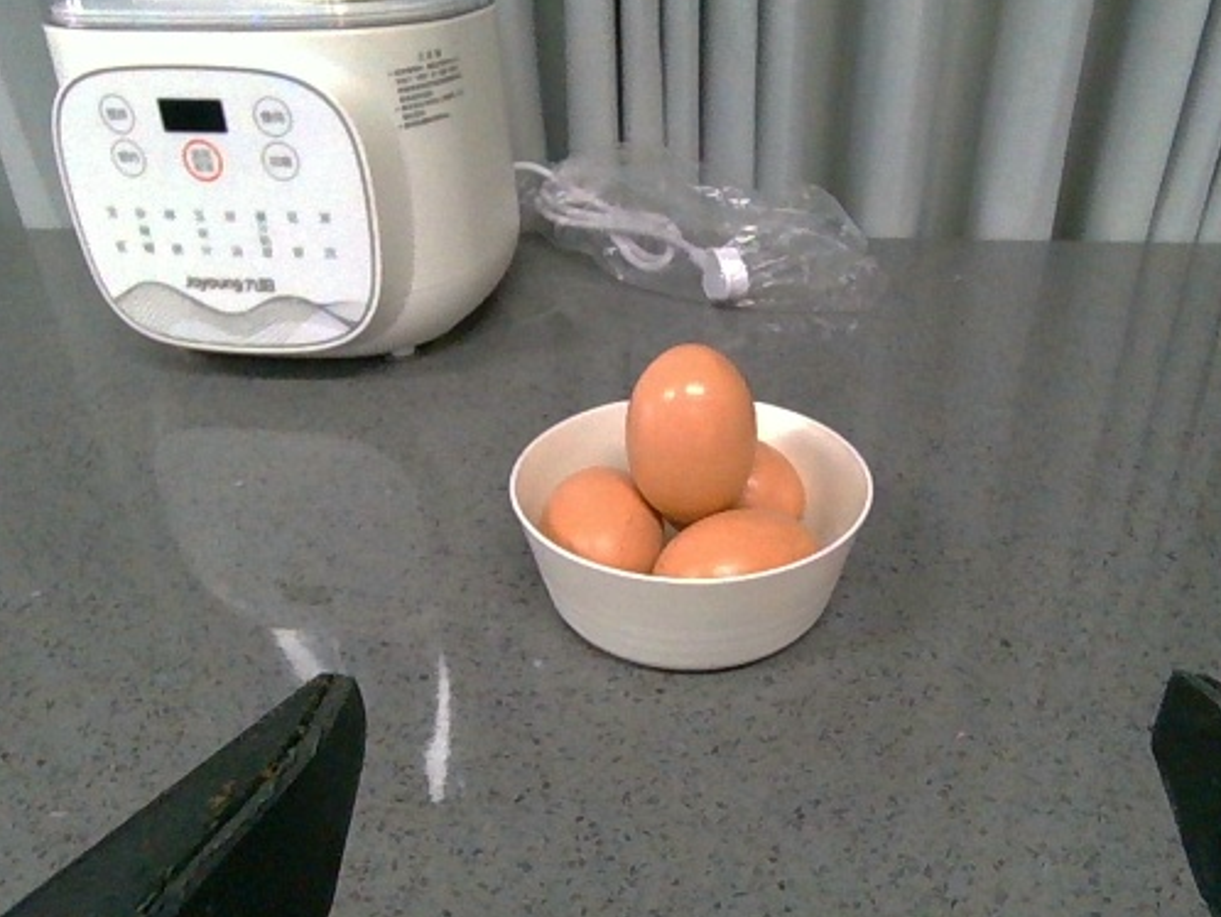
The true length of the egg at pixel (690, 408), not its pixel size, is 5.8 cm.
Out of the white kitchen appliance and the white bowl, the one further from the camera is the white kitchen appliance.
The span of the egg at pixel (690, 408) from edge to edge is 4.1 cm.
